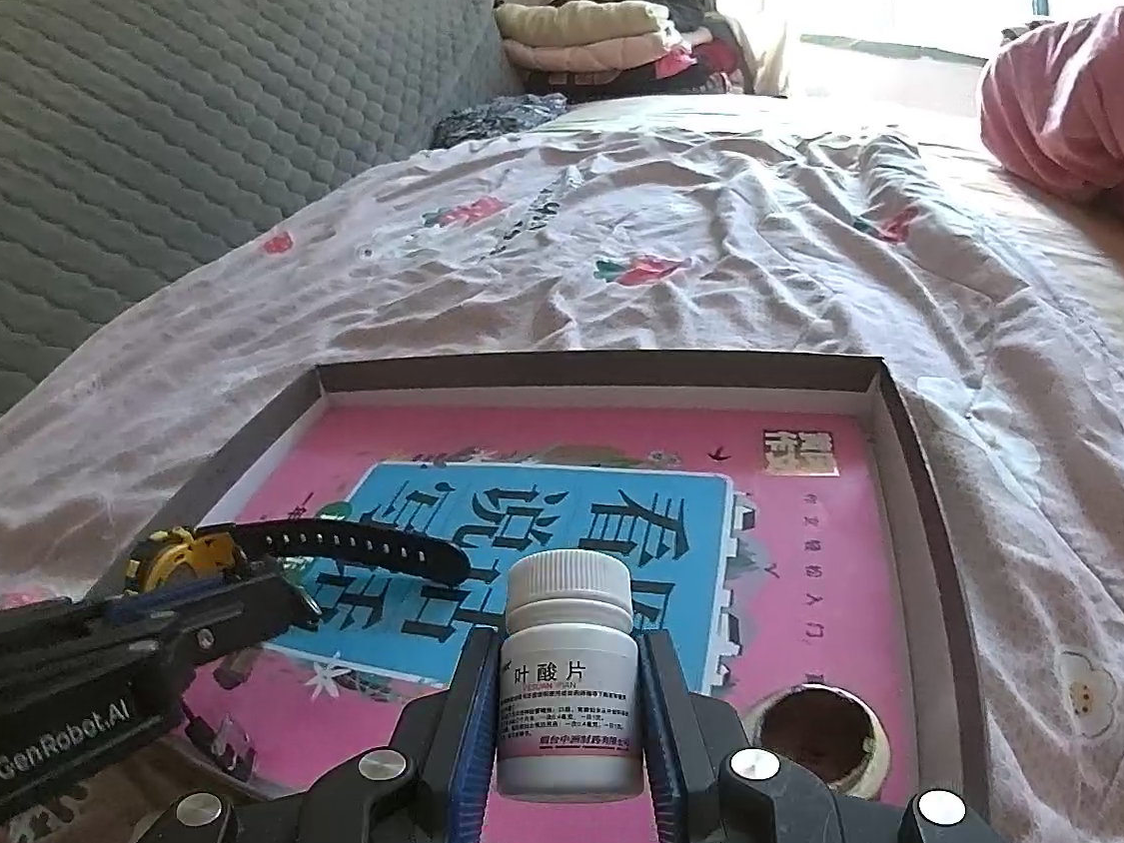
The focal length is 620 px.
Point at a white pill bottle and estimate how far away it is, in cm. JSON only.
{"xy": [565, 688], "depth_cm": 10.2}
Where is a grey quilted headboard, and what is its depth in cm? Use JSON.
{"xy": [122, 157], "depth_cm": 56.7}
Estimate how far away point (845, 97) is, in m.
2.078
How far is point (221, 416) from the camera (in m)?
0.353
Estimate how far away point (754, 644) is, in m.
0.179
